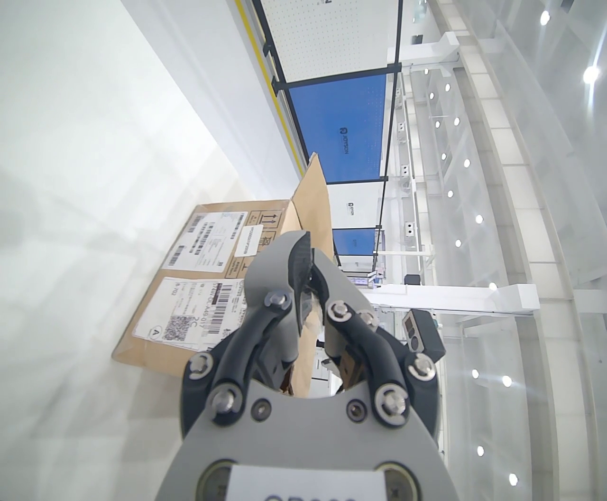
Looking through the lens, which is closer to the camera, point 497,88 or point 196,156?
point 196,156

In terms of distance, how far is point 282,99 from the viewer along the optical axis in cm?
232.2

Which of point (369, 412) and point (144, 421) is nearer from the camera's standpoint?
point (369, 412)

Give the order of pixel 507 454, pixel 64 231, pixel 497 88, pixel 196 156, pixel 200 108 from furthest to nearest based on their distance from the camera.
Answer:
pixel 497 88
pixel 507 454
pixel 200 108
pixel 196 156
pixel 64 231

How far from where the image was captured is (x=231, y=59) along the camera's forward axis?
1.43 metres

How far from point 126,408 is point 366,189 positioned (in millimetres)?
3544

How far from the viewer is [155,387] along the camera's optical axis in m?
0.29

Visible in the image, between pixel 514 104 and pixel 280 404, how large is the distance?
26.342 feet

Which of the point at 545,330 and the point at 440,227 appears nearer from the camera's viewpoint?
the point at 545,330

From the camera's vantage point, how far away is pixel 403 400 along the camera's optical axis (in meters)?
0.06

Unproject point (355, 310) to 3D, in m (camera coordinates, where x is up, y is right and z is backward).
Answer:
(-0.024, 0.019, -0.092)

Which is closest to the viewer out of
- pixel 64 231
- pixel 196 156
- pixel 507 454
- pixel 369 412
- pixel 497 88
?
pixel 369 412

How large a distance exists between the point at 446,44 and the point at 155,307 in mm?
9013

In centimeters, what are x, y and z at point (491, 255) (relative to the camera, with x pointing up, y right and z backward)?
(-13.1, 459.1, -556.9)

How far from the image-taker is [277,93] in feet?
7.17

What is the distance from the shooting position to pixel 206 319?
24.2 centimetres

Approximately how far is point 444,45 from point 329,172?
6.39 m

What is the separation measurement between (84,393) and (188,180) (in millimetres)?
286

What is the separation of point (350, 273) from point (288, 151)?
5054 mm

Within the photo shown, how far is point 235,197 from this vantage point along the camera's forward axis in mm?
464

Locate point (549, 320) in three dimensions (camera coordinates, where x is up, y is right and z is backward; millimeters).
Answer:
(-1502, 5184, -4497)

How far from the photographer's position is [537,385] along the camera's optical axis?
4046 mm

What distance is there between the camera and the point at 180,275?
0.28m
